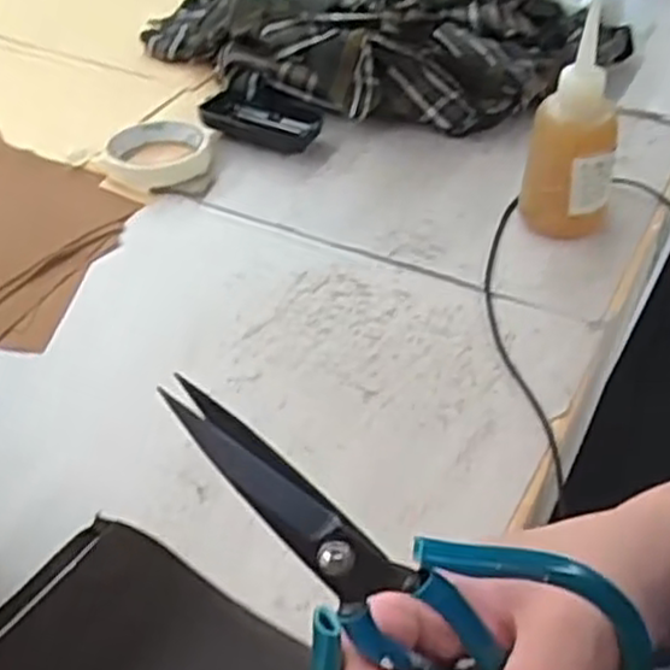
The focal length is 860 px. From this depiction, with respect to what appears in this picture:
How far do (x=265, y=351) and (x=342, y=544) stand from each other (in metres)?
0.327

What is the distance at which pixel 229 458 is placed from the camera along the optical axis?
0.236 meters

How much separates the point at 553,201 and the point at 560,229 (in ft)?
0.090

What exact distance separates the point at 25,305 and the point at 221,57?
1.110 ft

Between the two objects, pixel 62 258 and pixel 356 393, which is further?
pixel 62 258

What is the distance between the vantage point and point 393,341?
56.8 centimetres

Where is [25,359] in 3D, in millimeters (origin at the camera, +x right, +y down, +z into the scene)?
(-201, 16, 558)

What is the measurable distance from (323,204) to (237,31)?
0.236 metres

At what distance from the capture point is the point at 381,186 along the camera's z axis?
69.0 cm

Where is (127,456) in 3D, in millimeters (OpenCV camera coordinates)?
(-121, 71, 503)

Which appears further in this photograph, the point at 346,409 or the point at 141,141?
the point at 141,141

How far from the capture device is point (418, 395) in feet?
1.752

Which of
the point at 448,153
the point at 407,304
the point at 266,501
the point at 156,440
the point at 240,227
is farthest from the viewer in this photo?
the point at 448,153

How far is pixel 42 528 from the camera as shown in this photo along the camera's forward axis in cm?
48.6

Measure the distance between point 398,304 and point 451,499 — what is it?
16.1cm

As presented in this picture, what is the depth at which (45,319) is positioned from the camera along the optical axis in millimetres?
589

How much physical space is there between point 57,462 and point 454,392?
0.243 metres

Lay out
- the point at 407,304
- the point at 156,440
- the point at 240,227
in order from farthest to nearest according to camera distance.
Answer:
the point at 240,227 > the point at 407,304 > the point at 156,440

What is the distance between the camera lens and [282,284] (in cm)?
61.7

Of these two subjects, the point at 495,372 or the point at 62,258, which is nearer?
the point at 495,372

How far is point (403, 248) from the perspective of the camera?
0.643 meters

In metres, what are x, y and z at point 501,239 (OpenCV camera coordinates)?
(0.125, -0.072, 0.648)

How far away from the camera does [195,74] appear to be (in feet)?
2.729
